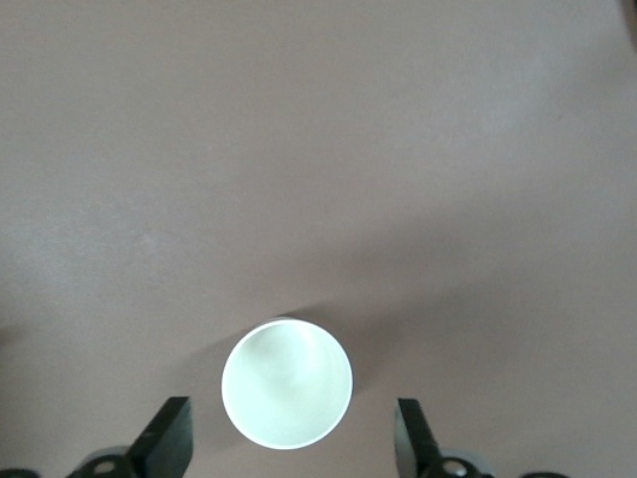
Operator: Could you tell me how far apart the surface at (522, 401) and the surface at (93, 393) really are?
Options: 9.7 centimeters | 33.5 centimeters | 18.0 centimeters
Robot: 33.5 centimeters
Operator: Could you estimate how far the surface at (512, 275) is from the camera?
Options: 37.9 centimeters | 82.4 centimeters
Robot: 37.9 centimeters
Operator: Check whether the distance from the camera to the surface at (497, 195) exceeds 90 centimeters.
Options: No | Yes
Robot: No
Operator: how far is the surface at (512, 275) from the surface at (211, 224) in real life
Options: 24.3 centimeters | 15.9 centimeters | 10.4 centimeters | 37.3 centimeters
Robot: 24.3 centimeters
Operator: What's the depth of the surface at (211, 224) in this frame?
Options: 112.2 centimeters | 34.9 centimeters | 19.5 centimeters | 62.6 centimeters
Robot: 34.9 centimeters
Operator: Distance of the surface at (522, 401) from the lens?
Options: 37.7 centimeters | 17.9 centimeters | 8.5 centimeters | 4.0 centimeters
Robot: 37.7 centimeters
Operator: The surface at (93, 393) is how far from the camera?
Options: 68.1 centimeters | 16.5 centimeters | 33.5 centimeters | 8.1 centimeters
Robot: 33.5 centimeters
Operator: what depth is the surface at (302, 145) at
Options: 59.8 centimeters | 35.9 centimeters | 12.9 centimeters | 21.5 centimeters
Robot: 35.9 centimeters
